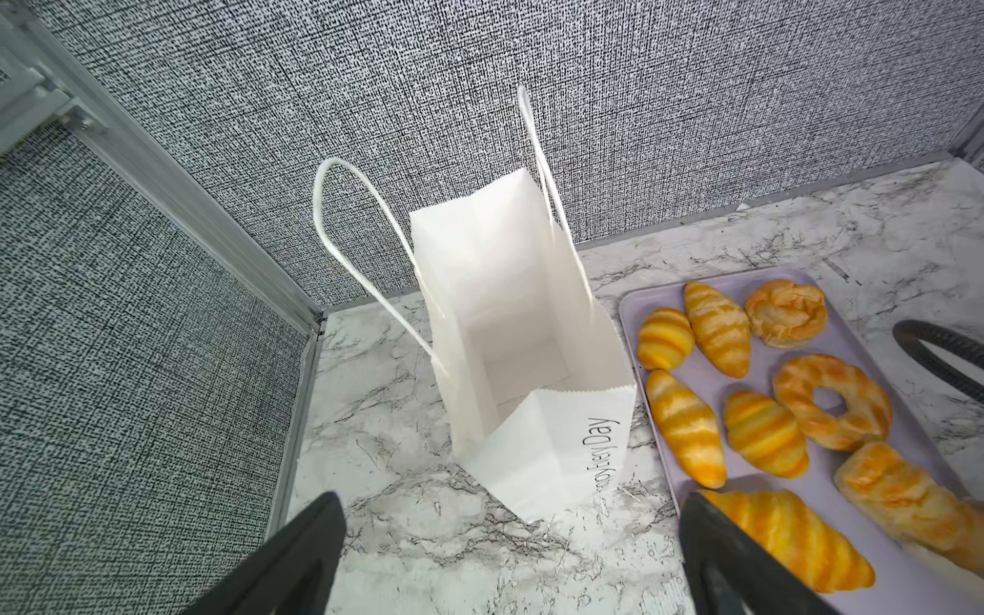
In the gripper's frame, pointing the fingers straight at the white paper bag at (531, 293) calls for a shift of 4 centimeters right and 8 centimeters down.
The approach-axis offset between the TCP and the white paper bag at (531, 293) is 32 centimeters.
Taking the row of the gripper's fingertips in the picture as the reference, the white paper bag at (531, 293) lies above it.
